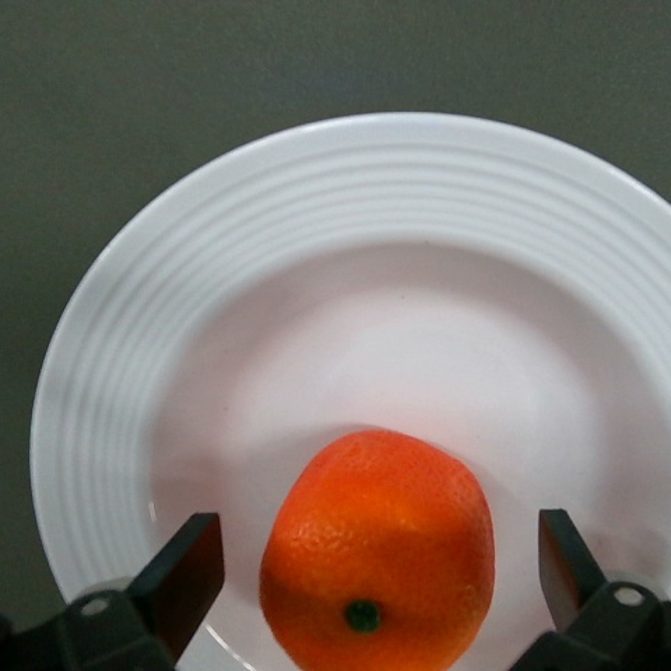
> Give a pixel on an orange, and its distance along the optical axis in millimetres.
(378, 547), 131mm
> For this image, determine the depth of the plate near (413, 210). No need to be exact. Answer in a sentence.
The camera is separated from the plate near (413, 210) by 139mm.
